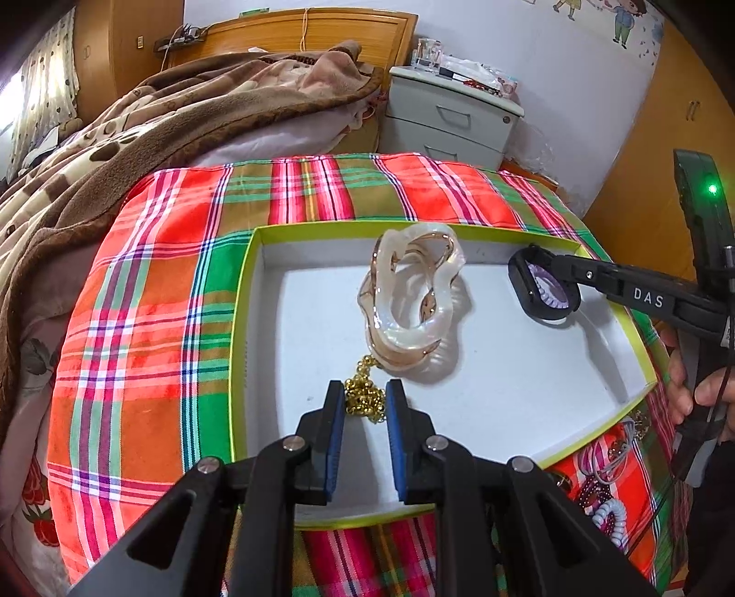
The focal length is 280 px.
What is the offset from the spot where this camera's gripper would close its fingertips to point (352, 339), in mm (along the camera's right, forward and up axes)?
(-6, 22, 22)

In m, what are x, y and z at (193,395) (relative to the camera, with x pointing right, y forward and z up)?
(-0.087, 0.122, -0.041)

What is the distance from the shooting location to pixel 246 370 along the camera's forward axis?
0.384ft

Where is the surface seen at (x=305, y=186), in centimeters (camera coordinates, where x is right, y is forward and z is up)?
(-5.3, 23.1, 11.6)

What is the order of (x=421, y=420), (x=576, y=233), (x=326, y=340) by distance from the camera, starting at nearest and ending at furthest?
(x=421, y=420)
(x=326, y=340)
(x=576, y=233)

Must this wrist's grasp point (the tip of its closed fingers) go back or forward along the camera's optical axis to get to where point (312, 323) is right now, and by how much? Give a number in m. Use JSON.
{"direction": "forward", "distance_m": 0.024}

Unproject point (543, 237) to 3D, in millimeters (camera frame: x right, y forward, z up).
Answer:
(151, 196, 66)

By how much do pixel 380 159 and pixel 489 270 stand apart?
7.17 inches

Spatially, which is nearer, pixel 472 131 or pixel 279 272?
pixel 279 272

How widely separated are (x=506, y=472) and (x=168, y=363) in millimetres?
162

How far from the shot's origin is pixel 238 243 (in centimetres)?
18.4

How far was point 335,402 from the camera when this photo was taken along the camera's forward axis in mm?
99

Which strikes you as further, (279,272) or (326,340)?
(279,272)

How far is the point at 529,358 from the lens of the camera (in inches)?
6.28

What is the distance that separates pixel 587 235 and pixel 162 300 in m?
0.466

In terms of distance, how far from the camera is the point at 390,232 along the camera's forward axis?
5.57 inches

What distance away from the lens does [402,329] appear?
0.396 feet

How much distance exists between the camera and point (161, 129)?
27.2 cm

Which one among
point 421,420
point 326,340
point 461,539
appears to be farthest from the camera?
point 326,340

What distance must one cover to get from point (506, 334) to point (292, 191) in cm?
20.6

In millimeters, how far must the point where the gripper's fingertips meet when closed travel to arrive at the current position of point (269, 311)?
69

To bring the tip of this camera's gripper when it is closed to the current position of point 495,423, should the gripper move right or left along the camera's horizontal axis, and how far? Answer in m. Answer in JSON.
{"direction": "right", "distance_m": 0.072}

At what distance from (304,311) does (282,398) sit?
5.3 cm

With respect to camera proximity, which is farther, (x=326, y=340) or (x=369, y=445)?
(x=326, y=340)

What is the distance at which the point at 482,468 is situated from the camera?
66 mm

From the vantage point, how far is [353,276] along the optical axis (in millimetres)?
178

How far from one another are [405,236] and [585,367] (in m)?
0.167
